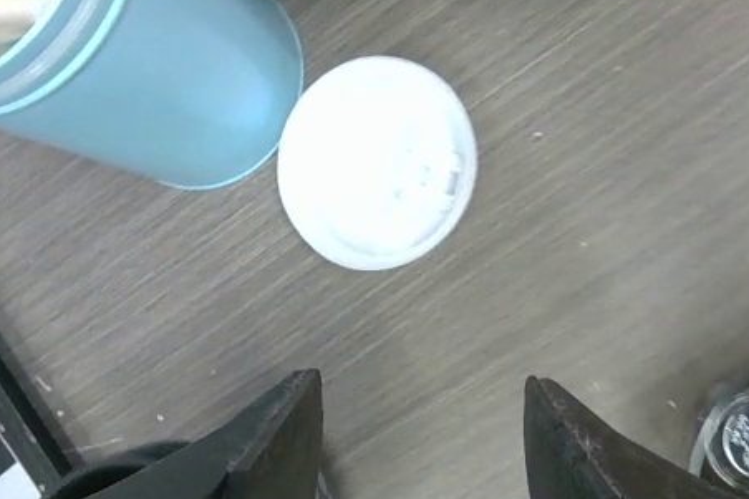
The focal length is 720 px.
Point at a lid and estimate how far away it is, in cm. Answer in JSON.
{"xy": [376, 159], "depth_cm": 31.8}
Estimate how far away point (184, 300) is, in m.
0.348
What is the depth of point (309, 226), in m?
0.320
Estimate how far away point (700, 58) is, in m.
0.306
